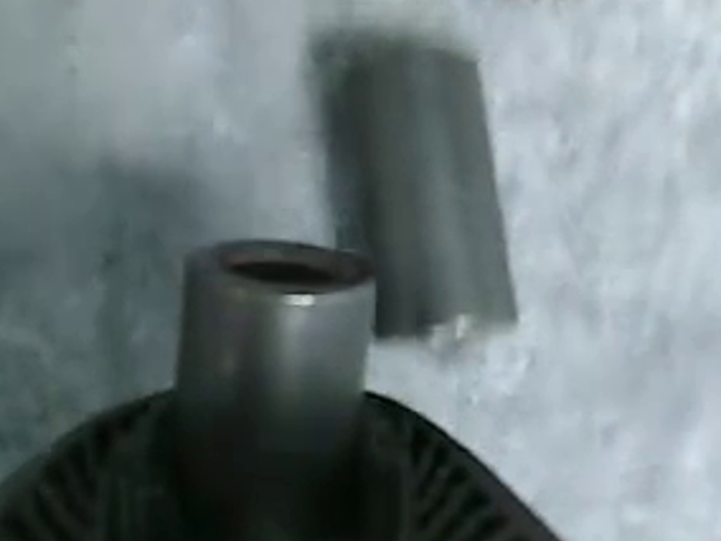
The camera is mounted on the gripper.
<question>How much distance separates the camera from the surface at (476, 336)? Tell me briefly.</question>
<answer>The distance from the camera to the surface at (476, 336) is 5.9 inches.</answer>
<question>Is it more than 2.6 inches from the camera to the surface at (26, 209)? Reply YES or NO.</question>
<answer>YES.</answer>
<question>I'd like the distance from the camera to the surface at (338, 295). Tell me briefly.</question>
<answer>In camera coordinates, the surface at (338, 295) has a depth of 4.3 inches.</answer>
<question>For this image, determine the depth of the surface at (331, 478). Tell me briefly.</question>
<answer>In camera coordinates, the surface at (331, 478) has a depth of 4.5 inches.</answer>
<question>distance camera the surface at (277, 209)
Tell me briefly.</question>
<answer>Measured from the camera, the surface at (277, 209) is 6.1 inches away.</answer>
